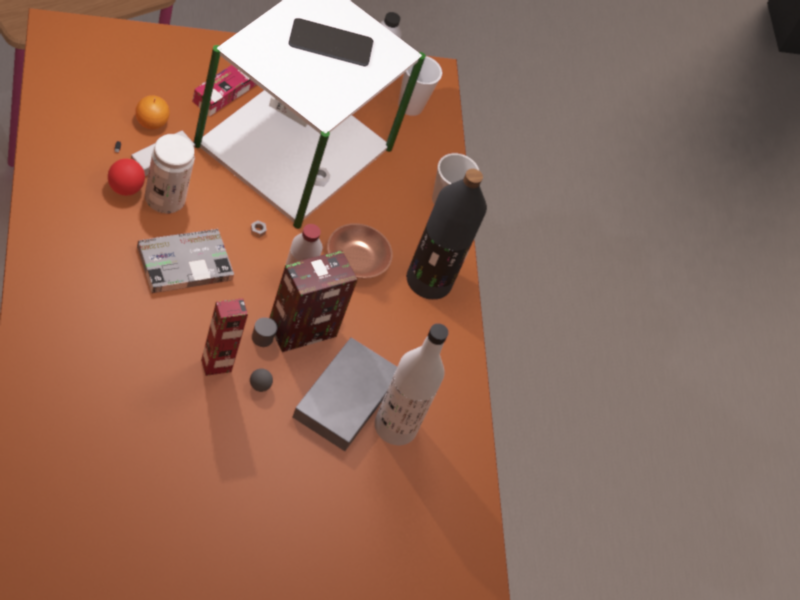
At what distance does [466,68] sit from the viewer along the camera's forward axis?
15.435 ft

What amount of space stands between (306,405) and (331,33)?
0.67 meters

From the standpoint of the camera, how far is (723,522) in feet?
13.29

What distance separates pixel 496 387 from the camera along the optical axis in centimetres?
411.9

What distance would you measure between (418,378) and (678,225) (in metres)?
2.02

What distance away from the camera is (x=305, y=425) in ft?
9.30

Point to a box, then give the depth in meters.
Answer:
(312, 300), 2.798 meters

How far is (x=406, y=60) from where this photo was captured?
3.00m

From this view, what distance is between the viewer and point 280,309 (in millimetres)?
2862

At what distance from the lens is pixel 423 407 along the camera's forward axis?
2.76 m

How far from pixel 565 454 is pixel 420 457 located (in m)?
1.26

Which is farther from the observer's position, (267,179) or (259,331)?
(267,179)

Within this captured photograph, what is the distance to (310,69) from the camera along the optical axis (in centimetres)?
293.1

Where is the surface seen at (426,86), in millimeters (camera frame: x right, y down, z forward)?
(51, -408, 3204)

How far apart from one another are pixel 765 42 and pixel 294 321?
2691 mm

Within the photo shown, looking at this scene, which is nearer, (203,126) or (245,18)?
(203,126)

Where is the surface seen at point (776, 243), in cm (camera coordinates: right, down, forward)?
(103.4, -15.5, 460.4)
